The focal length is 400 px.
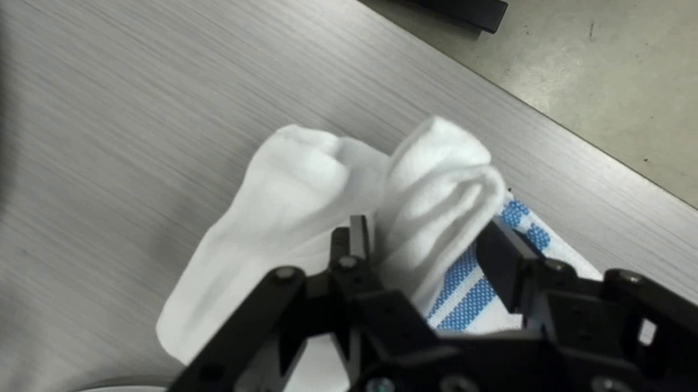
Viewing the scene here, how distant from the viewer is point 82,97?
0.198m

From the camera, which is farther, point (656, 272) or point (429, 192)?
point (656, 272)

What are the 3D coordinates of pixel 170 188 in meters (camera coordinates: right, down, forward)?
(-0.091, -0.005, 0.202)

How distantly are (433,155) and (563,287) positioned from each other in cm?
6.4

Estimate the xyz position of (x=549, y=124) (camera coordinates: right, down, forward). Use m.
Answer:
(0.089, -0.032, 0.179)

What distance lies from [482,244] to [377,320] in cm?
8.8

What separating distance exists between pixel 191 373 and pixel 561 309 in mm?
86

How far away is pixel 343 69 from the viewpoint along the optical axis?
0.183 meters

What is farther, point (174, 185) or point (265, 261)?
point (174, 185)

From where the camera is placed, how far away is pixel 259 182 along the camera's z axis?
0.176m

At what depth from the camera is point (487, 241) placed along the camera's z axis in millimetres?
160

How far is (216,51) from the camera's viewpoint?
0.187 m

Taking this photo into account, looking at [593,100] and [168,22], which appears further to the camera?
[593,100]

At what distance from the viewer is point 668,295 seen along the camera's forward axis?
0.369 feet

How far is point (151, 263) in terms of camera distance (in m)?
0.211

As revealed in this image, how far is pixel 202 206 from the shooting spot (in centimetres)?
20.3

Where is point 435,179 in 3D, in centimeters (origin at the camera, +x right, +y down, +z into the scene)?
(3.2, -0.7, 15.1)

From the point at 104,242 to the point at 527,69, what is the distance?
1.008 m

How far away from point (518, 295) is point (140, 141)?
0.183 m

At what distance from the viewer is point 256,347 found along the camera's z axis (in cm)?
8.8

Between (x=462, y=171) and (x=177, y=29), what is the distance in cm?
14.5

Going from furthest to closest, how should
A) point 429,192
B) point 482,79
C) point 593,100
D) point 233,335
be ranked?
1. point 593,100
2. point 482,79
3. point 429,192
4. point 233,335

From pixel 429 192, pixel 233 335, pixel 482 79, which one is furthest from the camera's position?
pixel 482 79
